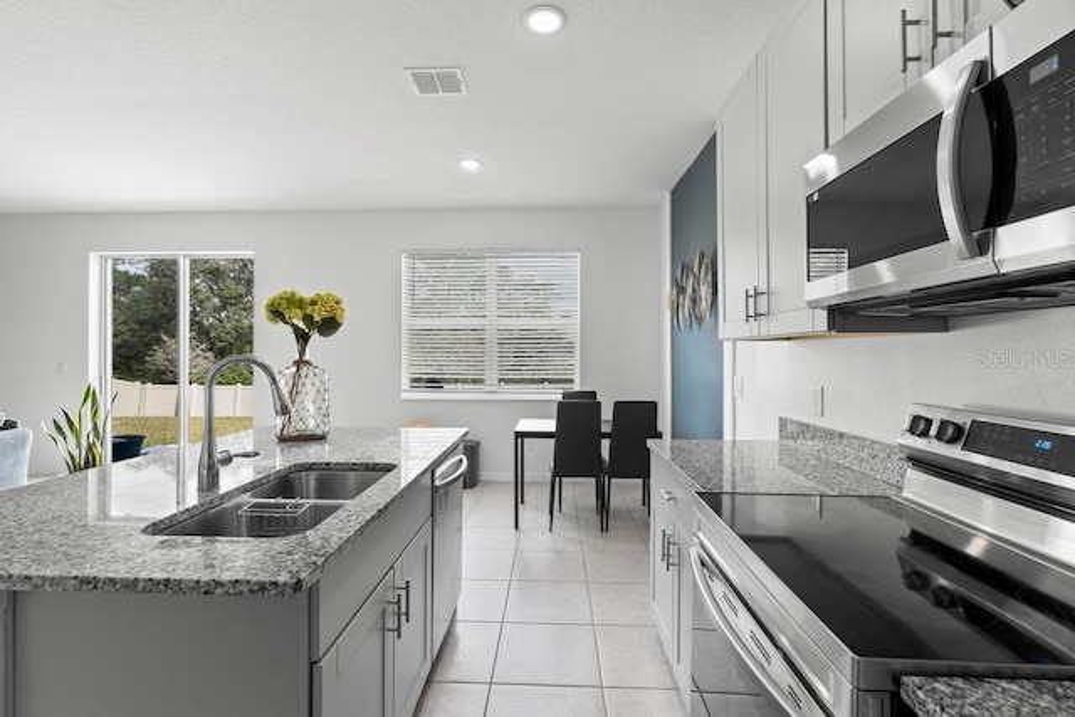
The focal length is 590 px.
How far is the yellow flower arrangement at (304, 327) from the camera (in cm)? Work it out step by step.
Edge pixels: (295, 341), (345, 303)
Real size ≈ 26.5 cm
Apparent size = √((345 - 295)² + (341 - 303)²) = 63 px
Depth = focal length · real size / apparent size = 590 · 26.5 / 63 = 248.2 cm
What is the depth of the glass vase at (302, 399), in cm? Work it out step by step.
Edge pixels: (303, 359), (303, 440)
Real size ≈ 33.5 cm
Apparent size = 440 - 359 = 81 px
Depth = focal length · real size / apparent size = 590 · 33.5 / 81 = 244.0 cm
